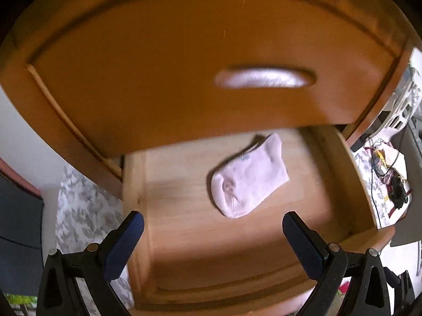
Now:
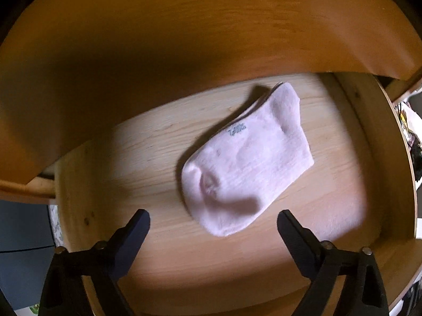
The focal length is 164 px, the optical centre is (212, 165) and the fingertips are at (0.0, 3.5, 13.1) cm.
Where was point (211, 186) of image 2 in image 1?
[230, 186]
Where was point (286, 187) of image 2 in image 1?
[272, 191]
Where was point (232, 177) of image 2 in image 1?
[242, 182]
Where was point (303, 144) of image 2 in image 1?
[282, 168]
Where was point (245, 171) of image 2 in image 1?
[248, 180]
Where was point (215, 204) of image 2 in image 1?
[230, 198]
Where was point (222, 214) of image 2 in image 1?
[234, 204]
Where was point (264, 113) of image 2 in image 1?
[260, 150]
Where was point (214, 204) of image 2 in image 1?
[230, 198]
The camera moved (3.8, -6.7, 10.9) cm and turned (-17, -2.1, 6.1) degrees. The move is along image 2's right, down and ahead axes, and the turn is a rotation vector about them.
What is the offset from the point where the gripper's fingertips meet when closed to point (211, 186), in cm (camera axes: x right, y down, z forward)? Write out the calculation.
Match in image 1: (230, 186)
Lens distortion: small
Without the rotation = (230, 186) rotated by (17, 2.1, -6.1) degrees = (236, 135)
Disparity in y = 135 − 186 = -51 px
Pixels from centre = 135 − 165 = -30 px
Depth = (focal length × move down − pixels from centre × move ahead) ÷ disparity = (164 × (-6.7) − (-30) × 10.9) ÷ (-51) = (-1098.8 − (-327)) ÷ (-51) = -771.8 ÷ (-51) = 15.1 cm
Right of the camera = (x − centre x) × depth ÷ focal length = (211 − 212) × 15.1 ÷ 164 = -0.1 cm
Down from the camera = (y − centre y) × depth ÷ focal length = (186 − 165) × 15.1 ÷ 164 = 1.9 cm
From the fingertips = (right, down, depth) − fingertips = (-0.1, 1.9, 15.1) − (0.0, 3.5, 13.1) = (-0.1, -1.6, 2.0) cm
Is that point where the fingertips would close? no
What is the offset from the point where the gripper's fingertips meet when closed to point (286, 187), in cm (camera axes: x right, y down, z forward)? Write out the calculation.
Match in image 1: (272, 191)
Lens distortion: small
Without the rotation = (272, 191) rotated by (17, 2.1, -6.1) degrees = (279, 135)
Disparity in y = 135 − 187 = -52 px
Pixels from centre = 135 − 165 = -30 px
Depth = (focal length × move down − pixels from centre × move ahead) ÷ disparity = (164 × (-6.7) − (-30) × 10.9) ÷ (-52) = (-1098.8 − (-327)) ÷ (-52) = -771.8 ÷ (-52) = 14.8 cm
Right of the camera ≈ 7.4 cm
Down from the camera ≈ 2.1 cm
From the fingertips = (right, down, depth) − fingertips = (7.4, 2.1, 14.8) − (0.0, 3.5, 13.1) = (7.4, -1.4, 1.7) cm
Is that point where the fingertips would close? no
